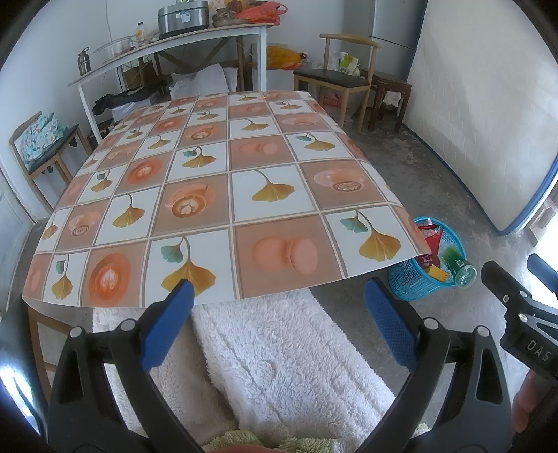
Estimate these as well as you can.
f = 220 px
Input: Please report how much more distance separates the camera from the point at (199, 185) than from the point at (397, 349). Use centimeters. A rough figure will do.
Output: 21 cm
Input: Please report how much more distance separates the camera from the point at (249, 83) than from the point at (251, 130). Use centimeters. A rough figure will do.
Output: 118 cm
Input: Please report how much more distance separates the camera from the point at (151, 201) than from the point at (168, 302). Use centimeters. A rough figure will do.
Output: 17 cm
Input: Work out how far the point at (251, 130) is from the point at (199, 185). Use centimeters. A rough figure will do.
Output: 17 cm
